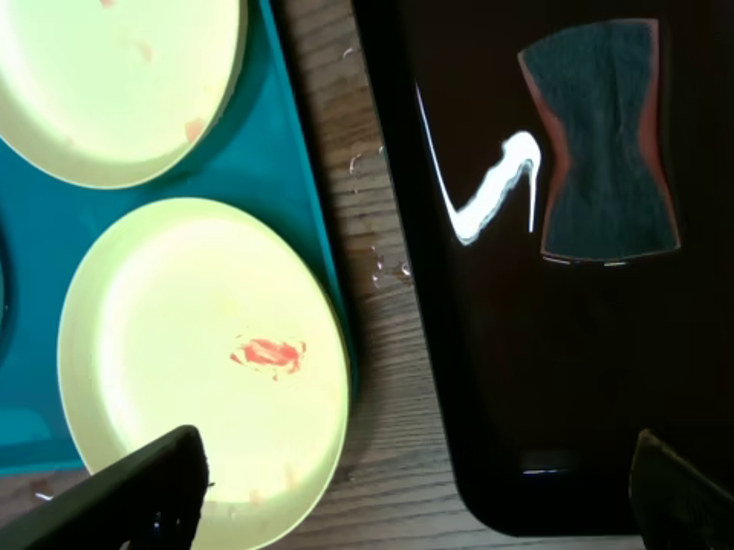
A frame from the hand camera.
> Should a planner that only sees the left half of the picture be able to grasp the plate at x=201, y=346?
yes
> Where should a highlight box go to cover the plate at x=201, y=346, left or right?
left
